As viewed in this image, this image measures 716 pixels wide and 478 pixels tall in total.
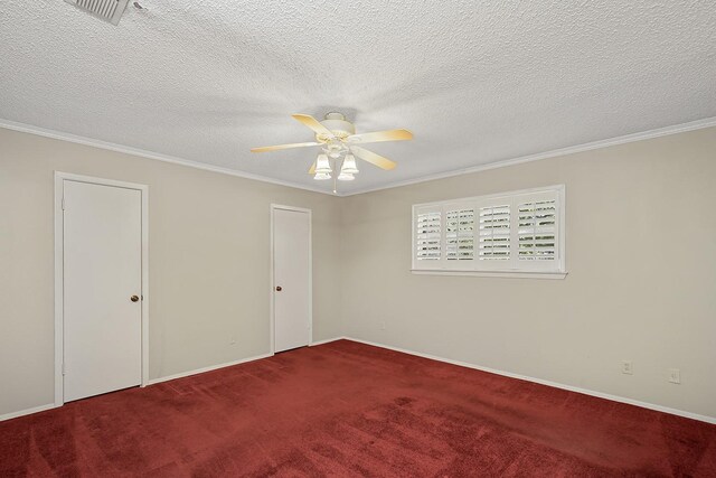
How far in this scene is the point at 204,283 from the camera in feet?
13.8

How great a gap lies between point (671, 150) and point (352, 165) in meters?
2.86

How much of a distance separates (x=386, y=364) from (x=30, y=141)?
4.38 meters

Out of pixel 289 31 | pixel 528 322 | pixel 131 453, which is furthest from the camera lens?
pixel 528 322

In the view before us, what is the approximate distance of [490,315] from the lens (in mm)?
4137

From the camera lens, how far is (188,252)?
4.07m

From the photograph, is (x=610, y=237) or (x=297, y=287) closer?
(x=610, y=237)

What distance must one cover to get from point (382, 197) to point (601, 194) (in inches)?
114

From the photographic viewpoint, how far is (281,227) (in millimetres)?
5074

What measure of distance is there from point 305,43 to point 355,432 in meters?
2.74

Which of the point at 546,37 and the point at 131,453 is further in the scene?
the point at 131,453

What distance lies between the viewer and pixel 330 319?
227 inches

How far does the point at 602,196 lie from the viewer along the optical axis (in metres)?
3.39

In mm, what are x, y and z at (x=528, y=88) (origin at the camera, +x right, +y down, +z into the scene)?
(1171, -1029, 2334)

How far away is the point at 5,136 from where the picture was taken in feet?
9.59

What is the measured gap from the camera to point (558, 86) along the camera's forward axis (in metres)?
2.30

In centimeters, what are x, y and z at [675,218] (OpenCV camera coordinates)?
(281, -18, 301)

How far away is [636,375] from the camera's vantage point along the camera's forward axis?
3166 millimetres

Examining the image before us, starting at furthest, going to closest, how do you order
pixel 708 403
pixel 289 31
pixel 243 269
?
1. pixel 243 269
2. pixel 708 403
3. pixel 289 31

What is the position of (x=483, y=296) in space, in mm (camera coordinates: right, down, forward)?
(1553, 704, 4195)

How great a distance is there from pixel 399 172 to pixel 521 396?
295 cm

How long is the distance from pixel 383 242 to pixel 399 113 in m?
2.86

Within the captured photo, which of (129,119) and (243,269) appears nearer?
(129,119)
